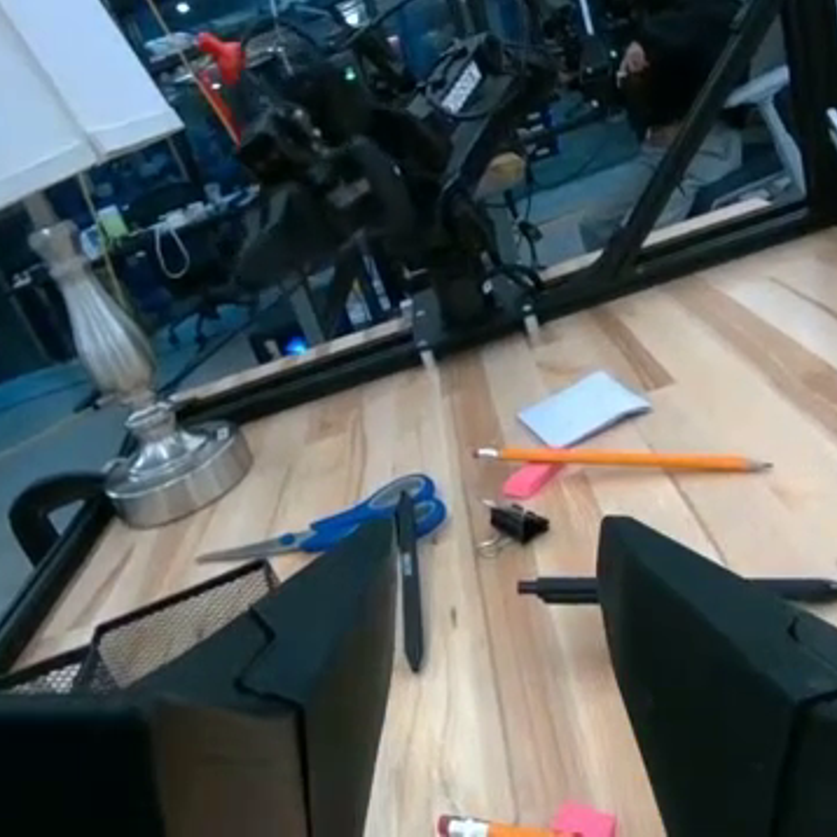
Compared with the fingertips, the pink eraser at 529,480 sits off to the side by 5 centimetres right.
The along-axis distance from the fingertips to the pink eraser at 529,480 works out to 35 centimetres.
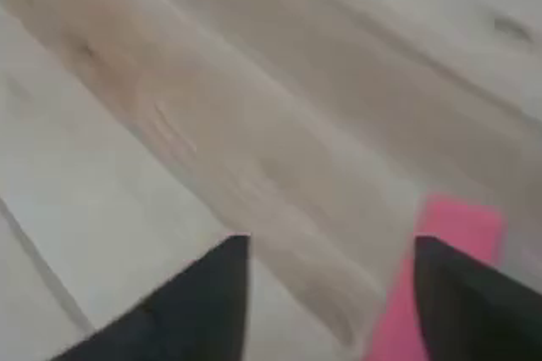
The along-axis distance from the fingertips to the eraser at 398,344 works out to 1 centimetre.
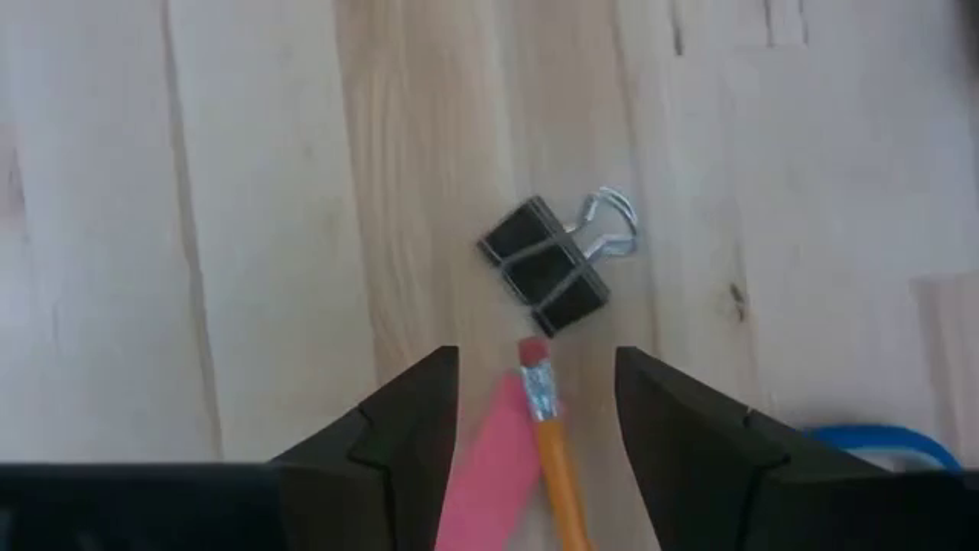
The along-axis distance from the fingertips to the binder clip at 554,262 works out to 2 centimetres.
